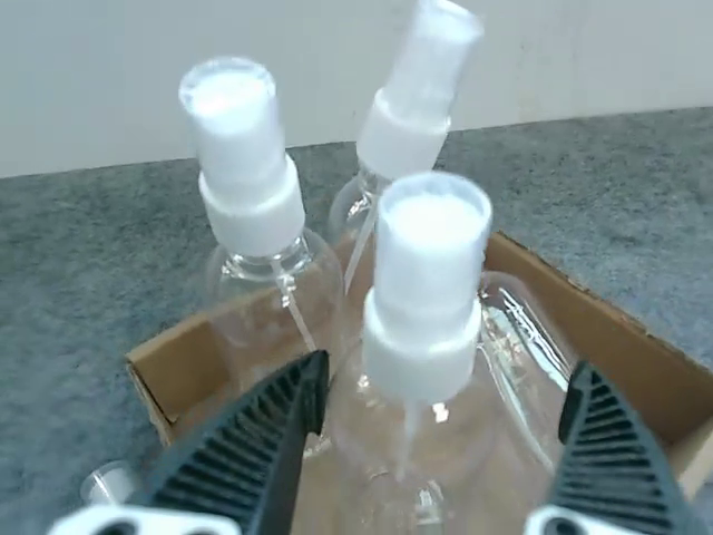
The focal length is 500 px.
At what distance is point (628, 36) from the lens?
1.049 feet

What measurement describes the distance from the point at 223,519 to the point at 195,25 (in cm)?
27.6

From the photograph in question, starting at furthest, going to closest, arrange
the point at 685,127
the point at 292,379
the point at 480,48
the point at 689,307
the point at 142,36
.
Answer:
the point at 685,127, the point at 480,48, the point at 142,36, the point at 689,307, the point at 292,379

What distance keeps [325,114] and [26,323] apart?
20.4cm

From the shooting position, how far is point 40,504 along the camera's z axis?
18.3 cm

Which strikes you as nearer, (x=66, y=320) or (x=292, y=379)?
(x=292, y=379)

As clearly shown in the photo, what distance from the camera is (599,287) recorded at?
0.251 metres

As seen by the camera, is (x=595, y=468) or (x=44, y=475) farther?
(x=44, y=475)

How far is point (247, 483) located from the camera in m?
0.085

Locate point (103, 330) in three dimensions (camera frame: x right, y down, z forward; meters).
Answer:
(-0.125, 0.029, 0.237)

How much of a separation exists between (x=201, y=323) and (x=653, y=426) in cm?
17.6

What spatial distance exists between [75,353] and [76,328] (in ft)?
0.051

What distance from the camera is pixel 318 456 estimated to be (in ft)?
0.629

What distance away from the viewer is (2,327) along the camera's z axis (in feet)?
0.787

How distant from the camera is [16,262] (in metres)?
0.269

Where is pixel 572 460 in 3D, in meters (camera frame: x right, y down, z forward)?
(0.035, 0.033, 0.087)

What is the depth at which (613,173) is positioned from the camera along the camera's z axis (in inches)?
12.37

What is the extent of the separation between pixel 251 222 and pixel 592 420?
80 mm

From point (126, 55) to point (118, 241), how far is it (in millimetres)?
105

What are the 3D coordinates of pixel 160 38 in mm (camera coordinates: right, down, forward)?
(-116, -127, 280)

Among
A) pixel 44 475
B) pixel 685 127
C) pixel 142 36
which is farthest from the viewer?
pixel 685 127

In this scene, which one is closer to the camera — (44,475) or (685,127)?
(44,475)

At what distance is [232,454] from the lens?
0.292 feet
